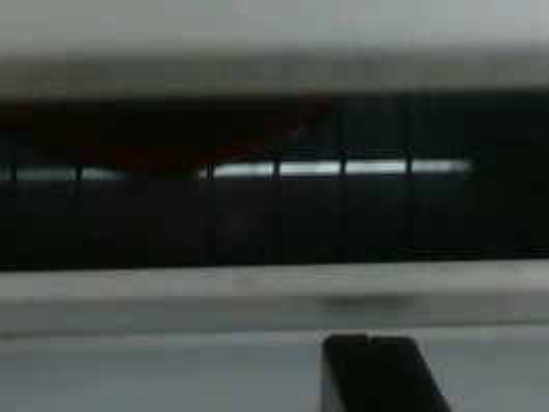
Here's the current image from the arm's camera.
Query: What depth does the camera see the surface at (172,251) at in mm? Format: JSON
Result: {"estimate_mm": 455}
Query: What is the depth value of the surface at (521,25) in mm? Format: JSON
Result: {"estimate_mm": 180}
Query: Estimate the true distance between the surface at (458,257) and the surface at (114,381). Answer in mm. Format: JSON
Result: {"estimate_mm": 134}
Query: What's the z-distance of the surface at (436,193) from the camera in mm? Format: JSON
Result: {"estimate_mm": 463}
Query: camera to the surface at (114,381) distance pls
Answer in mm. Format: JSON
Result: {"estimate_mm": 465}
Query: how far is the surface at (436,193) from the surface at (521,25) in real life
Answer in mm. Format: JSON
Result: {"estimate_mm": 284}
